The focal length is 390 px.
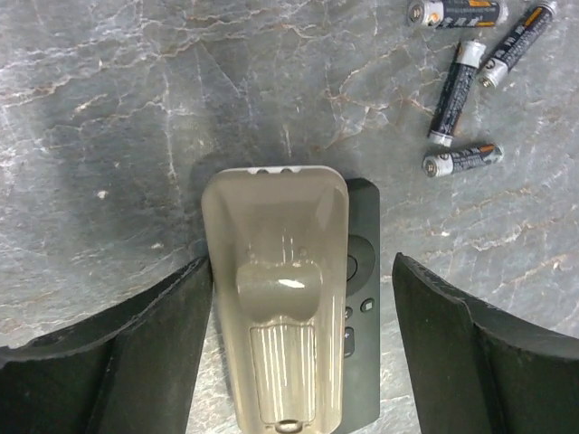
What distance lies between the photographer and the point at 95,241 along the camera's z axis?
133 millimetres

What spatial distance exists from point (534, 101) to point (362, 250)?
11.9 centimetres

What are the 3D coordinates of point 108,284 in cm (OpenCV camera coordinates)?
(-6.4, 2.4, 14.1)

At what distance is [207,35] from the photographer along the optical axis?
12.1 cm

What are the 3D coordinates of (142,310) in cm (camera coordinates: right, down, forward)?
(-3.6, 2.3, 9.7)

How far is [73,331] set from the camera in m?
0.084

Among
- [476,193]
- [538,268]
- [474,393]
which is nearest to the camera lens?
[474,393]

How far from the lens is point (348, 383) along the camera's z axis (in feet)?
0.651

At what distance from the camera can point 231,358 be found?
0.518 feet

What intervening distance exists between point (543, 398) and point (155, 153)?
120 mm

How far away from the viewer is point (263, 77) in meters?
0.133

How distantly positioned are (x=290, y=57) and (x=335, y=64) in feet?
0.058

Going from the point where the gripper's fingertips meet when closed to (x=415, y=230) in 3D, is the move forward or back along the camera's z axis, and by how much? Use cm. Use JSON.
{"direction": "forward", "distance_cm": 4.3}

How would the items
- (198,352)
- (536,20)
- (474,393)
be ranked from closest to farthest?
1. (474,393)
2. (198,352)
3. (536,20)

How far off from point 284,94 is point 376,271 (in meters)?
0.087

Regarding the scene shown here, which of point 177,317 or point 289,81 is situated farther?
point 289,81

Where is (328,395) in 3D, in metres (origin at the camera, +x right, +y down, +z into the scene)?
(0.017, 0.077, 0.167)

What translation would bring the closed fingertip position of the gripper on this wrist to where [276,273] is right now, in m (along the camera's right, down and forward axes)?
(-0.009, 0.000, -0.016)

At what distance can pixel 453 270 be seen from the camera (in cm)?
21.8

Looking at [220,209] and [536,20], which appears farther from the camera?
[536,20]

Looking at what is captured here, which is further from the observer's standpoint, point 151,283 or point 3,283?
point 151,283

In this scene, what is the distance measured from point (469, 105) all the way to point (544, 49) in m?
0.048

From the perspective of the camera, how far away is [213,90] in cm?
12.8

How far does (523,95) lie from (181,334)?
187mm

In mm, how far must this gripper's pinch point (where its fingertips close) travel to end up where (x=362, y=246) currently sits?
30

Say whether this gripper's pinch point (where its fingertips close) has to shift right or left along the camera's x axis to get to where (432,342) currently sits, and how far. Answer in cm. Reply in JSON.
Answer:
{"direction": "right", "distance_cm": 3.4}

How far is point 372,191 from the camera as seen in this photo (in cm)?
15.4
